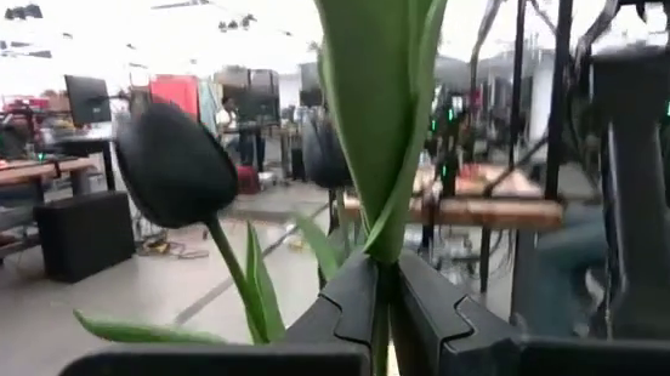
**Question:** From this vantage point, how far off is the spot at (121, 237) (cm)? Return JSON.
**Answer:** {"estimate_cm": 314.0}

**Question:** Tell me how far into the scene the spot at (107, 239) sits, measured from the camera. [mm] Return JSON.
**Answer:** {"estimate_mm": 3017}

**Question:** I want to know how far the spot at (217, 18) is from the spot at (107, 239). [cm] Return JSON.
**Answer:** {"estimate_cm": 349.1}

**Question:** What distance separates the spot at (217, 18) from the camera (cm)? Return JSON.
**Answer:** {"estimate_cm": 530.0}

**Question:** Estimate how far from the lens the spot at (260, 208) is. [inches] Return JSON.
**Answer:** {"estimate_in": 179.4}

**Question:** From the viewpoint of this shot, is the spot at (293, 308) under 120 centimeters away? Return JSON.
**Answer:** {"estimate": false}

